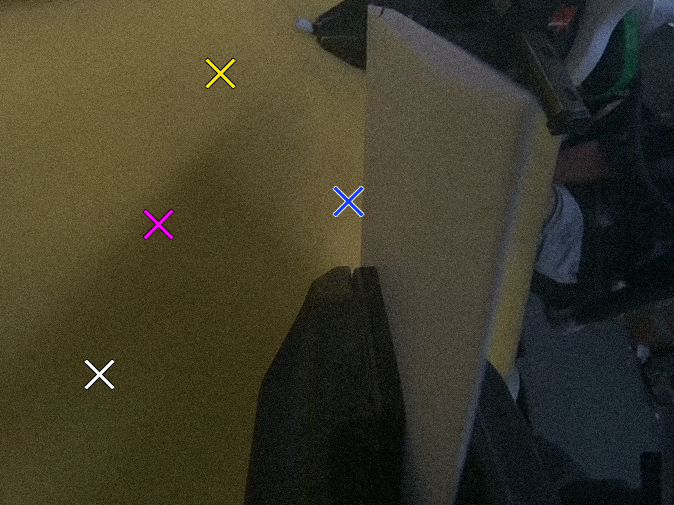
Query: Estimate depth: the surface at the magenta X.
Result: 10.8 cm
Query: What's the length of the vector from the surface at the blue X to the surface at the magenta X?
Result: 6.3 cm
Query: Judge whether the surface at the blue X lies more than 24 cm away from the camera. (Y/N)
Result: N
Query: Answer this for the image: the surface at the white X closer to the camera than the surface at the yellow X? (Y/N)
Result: Y
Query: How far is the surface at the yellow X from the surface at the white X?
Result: 9.5 cm
